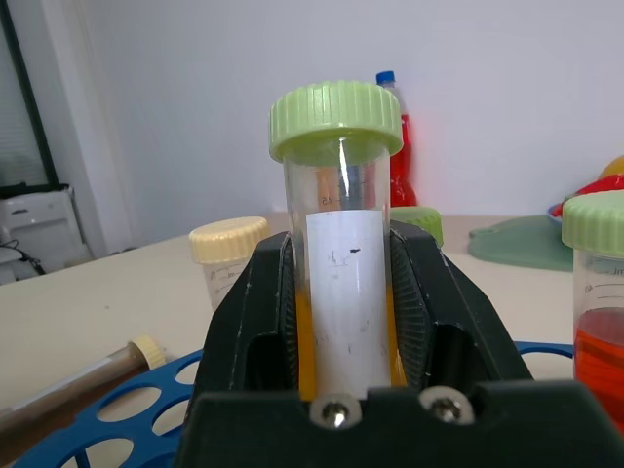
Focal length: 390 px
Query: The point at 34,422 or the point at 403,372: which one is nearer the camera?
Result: The point at 403,372
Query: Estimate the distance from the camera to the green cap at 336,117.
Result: 8 centimeters
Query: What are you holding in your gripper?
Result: A clear tube with a green lid
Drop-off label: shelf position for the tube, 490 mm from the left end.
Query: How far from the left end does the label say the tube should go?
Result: The label says the tube should go 490 mm from the left end.
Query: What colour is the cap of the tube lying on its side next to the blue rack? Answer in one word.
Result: Yellow
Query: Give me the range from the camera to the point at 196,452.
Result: 5 centimeters
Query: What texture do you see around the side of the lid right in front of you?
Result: Vertical ridges
